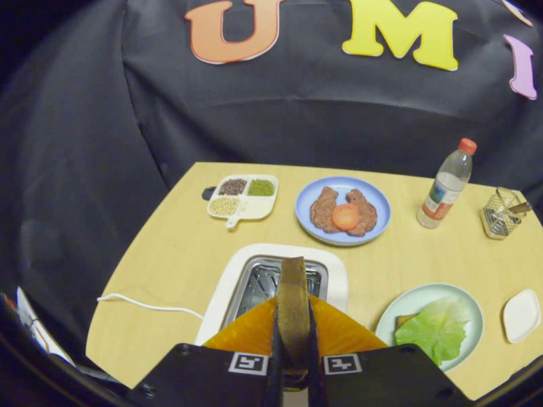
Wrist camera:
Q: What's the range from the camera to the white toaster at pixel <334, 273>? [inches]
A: 7.4
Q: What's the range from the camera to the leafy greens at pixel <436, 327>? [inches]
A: 8.0
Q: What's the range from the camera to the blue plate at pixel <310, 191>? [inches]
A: 19.6
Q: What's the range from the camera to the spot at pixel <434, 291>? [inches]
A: 10.3
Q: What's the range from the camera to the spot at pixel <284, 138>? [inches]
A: 26.3
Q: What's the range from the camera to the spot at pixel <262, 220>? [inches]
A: 18.5
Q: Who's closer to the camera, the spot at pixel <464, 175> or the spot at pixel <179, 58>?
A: spot at pixel <464, 175>
